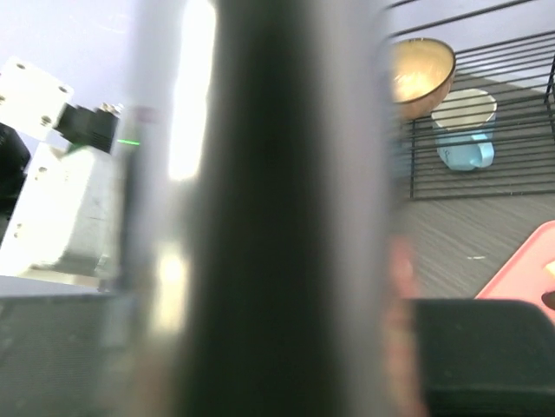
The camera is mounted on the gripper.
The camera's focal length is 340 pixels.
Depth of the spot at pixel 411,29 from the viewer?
It's roughly 744 mm from the lens.

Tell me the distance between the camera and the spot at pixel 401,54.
Roughly 497 mm.

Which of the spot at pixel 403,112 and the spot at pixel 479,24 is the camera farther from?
I'd go with the spot at pixel 479,24.

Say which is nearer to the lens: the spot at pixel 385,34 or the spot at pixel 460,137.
the spot at pixel 460,137

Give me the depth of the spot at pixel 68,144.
Roughly 114 mm.

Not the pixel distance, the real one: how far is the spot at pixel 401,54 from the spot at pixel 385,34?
Approximately 357 mm.

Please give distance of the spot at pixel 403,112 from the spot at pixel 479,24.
Looks like 345 mm.

